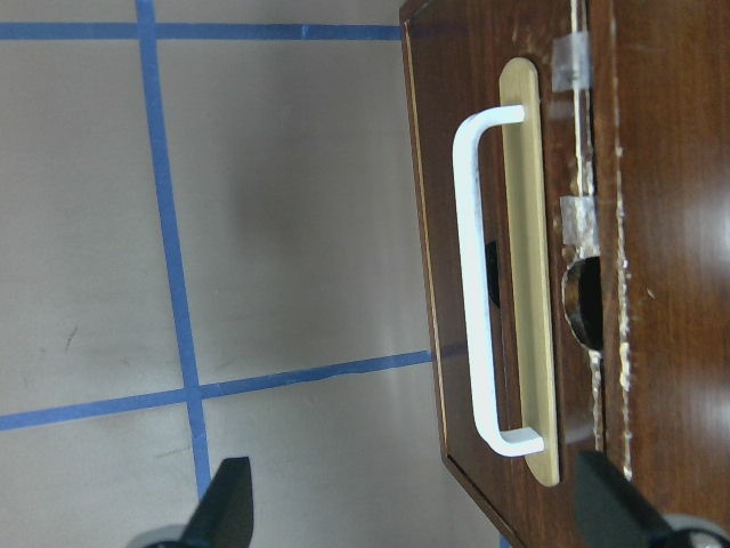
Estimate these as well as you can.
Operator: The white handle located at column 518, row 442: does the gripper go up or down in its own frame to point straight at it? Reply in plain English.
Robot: For pointing at the white handle located at column 518, row 442, the required vertical shift in the gripper's frame is down.
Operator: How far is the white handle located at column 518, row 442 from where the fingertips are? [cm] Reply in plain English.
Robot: The straight-line distance between the gripper tips and the white handle located at column 518, row 442 is 11.8 cm.
